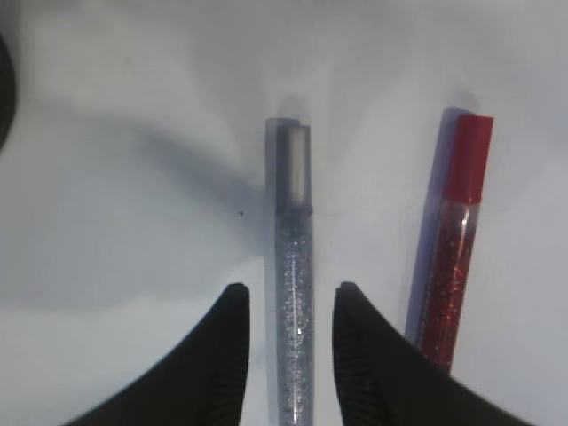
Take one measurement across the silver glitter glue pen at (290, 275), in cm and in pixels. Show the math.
True span ~ 1.4 cm
Edge pixels: (276, 276), (312, 275)
Apparent span = sqrt((312 - 276)**2 + (276 - 275)**2) = 36 px
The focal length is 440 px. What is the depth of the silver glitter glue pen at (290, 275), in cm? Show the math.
Distance = focal length * true span / apparent span = 440 * 1.4 / 36 = 17.1 cm
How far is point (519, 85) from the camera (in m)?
0.170
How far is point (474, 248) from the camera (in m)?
0.180
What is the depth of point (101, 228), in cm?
15.9
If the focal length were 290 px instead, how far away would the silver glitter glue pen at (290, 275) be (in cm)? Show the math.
Distance = focal length * true span / apparent span = 290 * 1.4 / 36 = 11.3 cm
